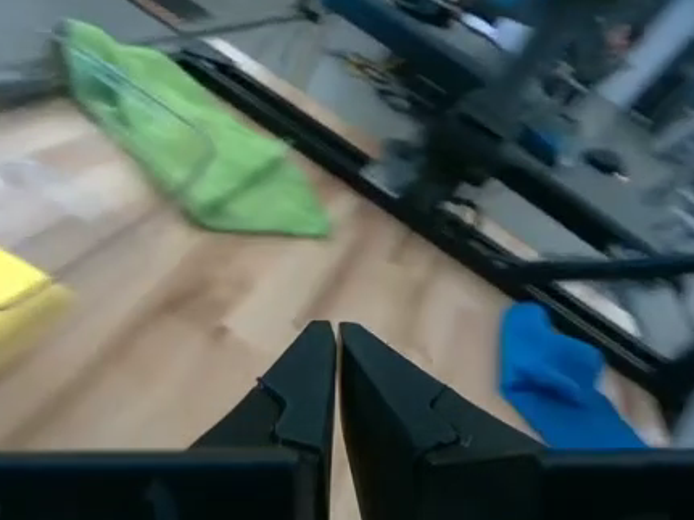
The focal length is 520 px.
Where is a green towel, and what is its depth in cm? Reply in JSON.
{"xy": [216, 165], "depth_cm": 52.6}
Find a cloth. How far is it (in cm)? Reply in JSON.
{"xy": [549, 366], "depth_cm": 49.6}
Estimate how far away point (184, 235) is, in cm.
45.1
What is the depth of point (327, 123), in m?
0.760
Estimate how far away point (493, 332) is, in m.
0.561
